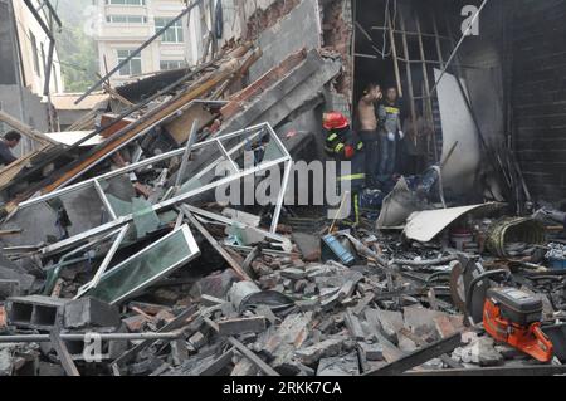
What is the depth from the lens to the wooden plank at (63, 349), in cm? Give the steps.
Opposite edges: (52, 329), (73, 376)
Actual size across the view ≈ 38.7 cm
Apparent size = √((73 − 52)² + (376 − 329)²) = 51 px
Focal length ≈ 440 px
Depth = focal length × actual size / apparent size = 440 × 38.7 / 51 = 333.9 cm
